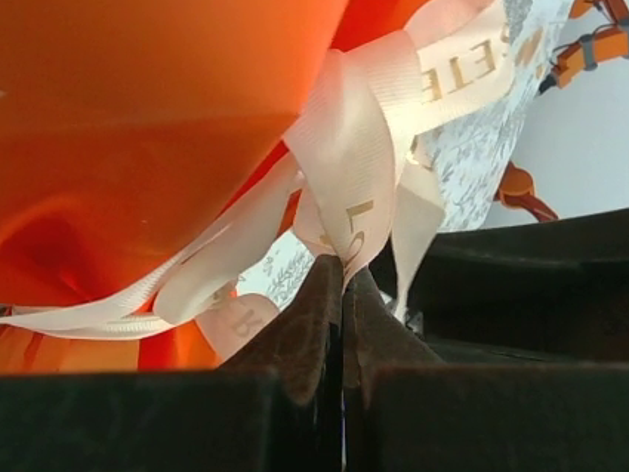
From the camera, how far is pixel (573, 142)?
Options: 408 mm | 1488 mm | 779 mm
779 mm
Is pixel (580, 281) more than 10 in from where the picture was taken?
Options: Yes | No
No
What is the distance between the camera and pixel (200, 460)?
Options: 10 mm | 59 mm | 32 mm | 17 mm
32 mm
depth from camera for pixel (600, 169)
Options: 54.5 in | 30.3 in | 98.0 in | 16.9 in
30.3 in
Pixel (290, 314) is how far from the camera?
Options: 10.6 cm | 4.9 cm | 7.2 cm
10.6 cm
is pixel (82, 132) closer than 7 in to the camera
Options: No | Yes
Yes
